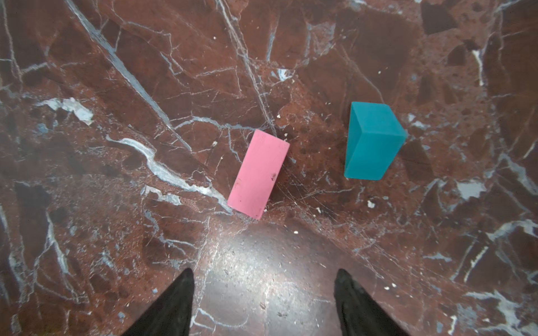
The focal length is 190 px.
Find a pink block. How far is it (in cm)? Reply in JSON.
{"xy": [259, 173], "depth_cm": 14.7}
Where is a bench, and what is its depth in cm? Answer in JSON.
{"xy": [117, 87], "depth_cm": 16.7}
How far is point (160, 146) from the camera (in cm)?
16.6
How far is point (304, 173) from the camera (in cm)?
15.9
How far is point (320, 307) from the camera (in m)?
0.159
